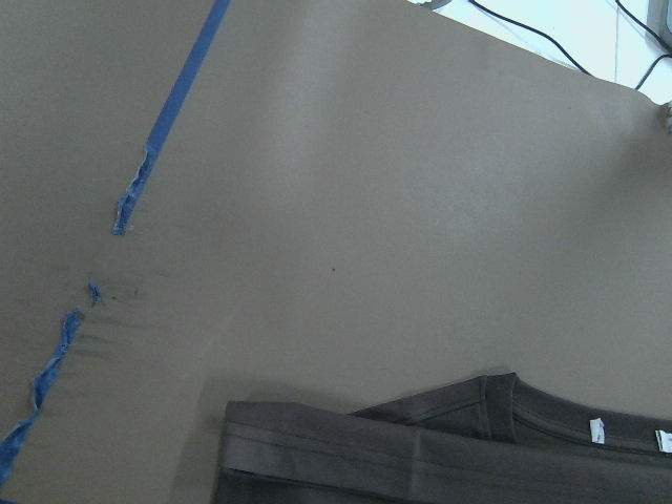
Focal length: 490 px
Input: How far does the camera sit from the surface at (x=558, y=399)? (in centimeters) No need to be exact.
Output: Estimated at 31 centimeters.
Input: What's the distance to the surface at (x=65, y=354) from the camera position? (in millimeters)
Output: About 253 millimeters from the camera.
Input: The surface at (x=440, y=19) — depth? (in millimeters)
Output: The camera is 392 millimeters from the surface at (x=440, y=19).
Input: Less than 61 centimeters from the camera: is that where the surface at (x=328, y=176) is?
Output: Yes.
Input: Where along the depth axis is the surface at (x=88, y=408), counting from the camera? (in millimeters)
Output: It's roughly 248 millimeters from the lens.
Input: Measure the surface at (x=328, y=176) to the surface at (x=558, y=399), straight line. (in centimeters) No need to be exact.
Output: That's roughly 20 centimeters.
